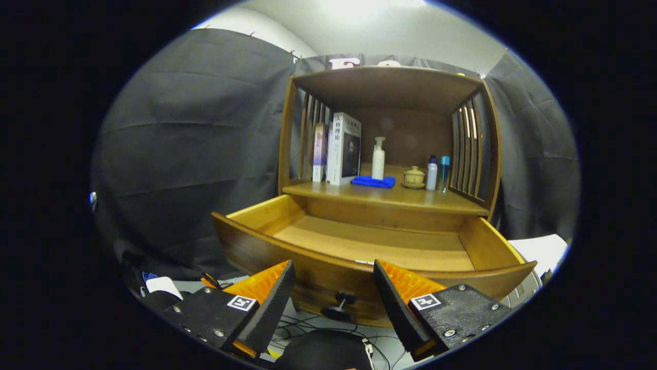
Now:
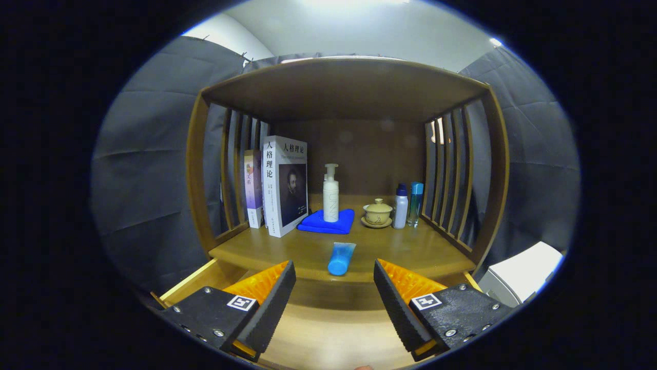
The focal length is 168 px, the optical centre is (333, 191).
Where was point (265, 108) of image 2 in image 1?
[328, 95]
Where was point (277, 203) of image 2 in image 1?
[340, 159]
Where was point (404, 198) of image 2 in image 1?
[434, 165]
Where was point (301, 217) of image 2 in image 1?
[353, 176]
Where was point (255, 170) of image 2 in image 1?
[324, 137]
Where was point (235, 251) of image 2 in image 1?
[303, 189]
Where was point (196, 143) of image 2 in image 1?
[288, 109]
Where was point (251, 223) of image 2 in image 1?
[314, 178]
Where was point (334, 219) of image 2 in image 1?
[380, 178]
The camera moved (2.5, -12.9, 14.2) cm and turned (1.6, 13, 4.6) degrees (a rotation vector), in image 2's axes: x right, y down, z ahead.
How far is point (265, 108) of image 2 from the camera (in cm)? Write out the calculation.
Same point in image 1: (328, 95)
Lens distortion: too large to triangulate
Depth: about 37.0 cm
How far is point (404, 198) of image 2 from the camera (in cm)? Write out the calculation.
Same point in image 1: (434, 165)
Lens distortion: too large to triangulate
Depth: about 41.0 cm
